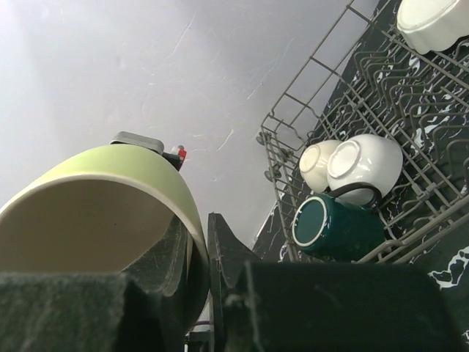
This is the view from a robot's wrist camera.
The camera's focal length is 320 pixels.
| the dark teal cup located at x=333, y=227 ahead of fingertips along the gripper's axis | 11.8cm |
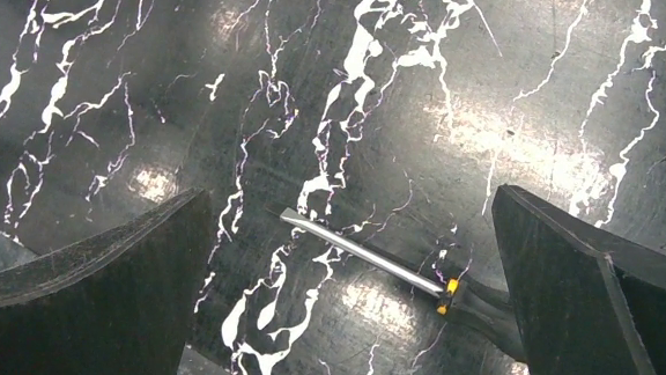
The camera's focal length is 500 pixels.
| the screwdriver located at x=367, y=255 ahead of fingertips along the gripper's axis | 2.9cm |
